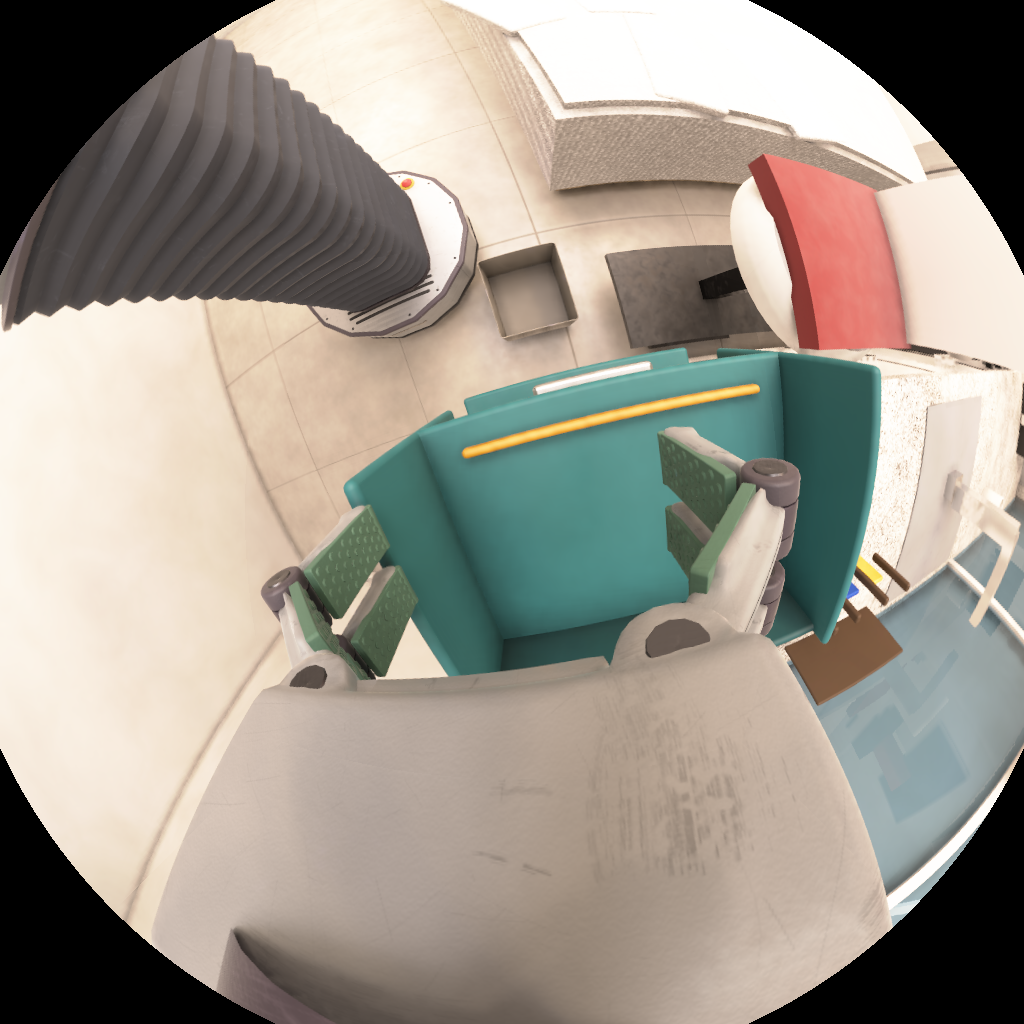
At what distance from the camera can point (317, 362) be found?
1.16 meters

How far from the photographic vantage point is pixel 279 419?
1.28 metres

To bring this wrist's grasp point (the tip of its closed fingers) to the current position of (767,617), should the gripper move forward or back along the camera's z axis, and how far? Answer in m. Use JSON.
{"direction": "back", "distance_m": 0.055}

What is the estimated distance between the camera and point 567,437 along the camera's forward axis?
0.20 m

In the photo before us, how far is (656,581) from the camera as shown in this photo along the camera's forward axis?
24.0 centimetres

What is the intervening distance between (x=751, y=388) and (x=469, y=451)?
0.604ft

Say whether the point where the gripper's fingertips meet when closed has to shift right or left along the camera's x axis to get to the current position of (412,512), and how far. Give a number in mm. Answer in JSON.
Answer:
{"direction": "left", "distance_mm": 56}

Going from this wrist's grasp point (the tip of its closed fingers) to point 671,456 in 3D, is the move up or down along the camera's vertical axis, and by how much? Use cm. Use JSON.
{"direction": "up", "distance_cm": 2.4}

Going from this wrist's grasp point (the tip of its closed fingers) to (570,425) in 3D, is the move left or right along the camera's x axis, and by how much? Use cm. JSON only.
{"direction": "right", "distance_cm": 3.0}

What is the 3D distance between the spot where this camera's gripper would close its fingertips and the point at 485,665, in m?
0.14

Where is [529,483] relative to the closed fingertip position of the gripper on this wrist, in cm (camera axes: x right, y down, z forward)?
(0.7, -2.4, 8.4)

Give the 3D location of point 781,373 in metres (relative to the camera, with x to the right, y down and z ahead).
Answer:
(0.179, -0.092, 0.163)

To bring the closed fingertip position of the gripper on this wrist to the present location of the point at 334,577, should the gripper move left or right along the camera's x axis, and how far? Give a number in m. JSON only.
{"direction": "left", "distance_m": 0.060}

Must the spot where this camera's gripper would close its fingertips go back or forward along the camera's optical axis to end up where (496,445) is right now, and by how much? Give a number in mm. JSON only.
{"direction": "forward", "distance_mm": 68}

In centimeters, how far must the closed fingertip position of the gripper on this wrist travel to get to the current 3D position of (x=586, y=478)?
9.4

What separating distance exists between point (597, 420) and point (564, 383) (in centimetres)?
7.9

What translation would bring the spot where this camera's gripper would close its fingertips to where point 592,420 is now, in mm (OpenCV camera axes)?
(42, -59, 58)

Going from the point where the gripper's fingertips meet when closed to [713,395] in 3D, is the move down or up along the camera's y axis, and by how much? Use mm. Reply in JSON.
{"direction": "up", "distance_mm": 77}

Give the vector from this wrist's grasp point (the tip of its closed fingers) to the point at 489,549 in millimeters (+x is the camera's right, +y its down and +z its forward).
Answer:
(-20, 20, 107)

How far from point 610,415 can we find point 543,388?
0.278 ft
